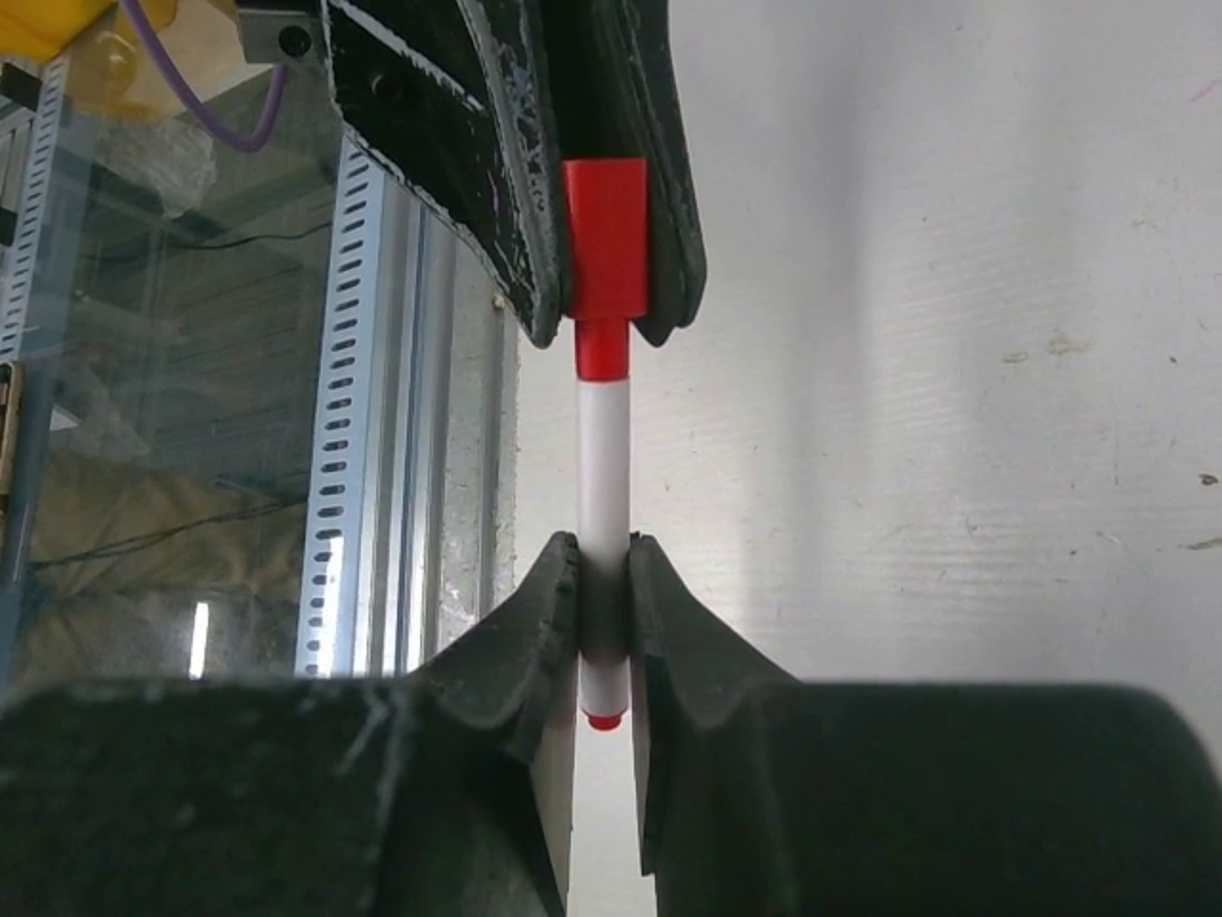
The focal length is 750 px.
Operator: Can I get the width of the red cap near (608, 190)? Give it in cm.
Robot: Roughly 1.1 cm
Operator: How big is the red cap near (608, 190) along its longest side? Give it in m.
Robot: Roughly 0.033 m
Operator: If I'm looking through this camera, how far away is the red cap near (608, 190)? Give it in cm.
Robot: Roughly 11.0 cm
